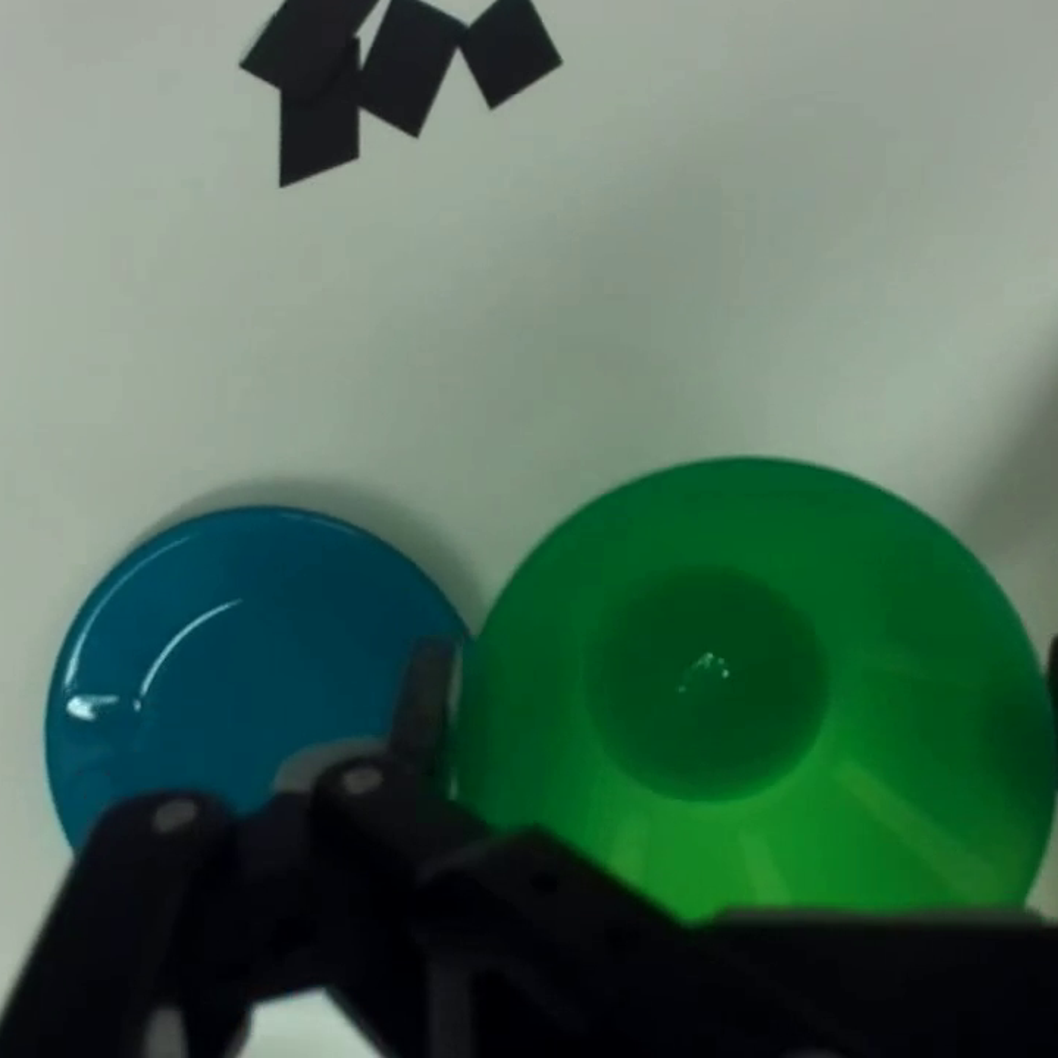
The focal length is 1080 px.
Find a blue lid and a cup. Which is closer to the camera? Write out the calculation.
Blue lid: pixel (240, 663), depth ≈ 22.7 cm
Cup: pixel (717, 682), depth ≈ 15.5 cm
Compare the depths: 15.5 < 22.7
Closer: cup
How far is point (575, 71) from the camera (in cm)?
22.3
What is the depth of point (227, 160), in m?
0.235
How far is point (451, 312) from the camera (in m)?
0.227
